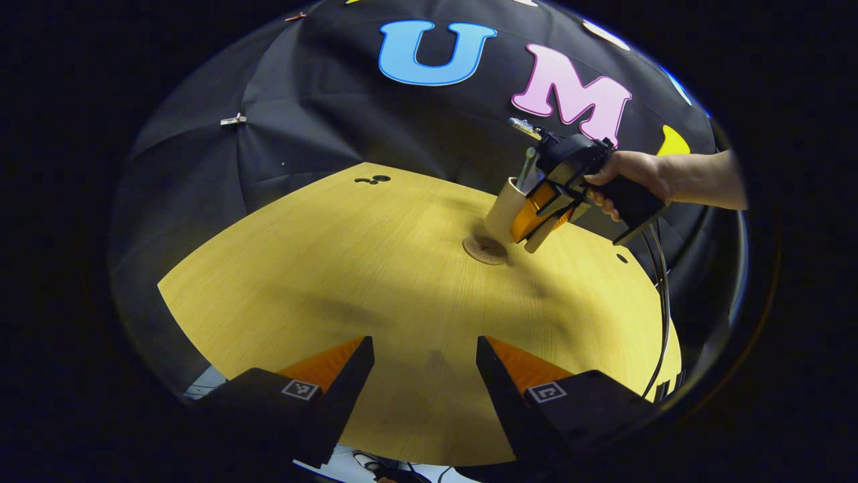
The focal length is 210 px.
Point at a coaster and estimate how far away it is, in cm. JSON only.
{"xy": [484, 250], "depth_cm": 37.5}
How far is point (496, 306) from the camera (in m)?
0.27
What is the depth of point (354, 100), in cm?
47.9
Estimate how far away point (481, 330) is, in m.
0.23
